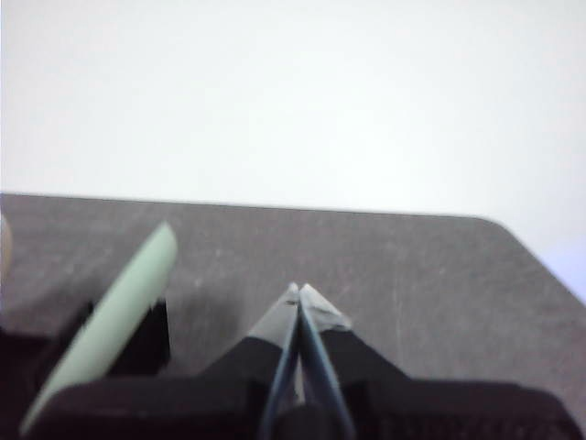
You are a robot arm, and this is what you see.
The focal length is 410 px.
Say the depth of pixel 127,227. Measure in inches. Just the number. 28.1
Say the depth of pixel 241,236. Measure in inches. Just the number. 28.1
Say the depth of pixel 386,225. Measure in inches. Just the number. 31.4
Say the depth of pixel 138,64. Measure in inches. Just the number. 28.2
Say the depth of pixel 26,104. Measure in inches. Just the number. 29.2
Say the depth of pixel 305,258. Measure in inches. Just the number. 26.1
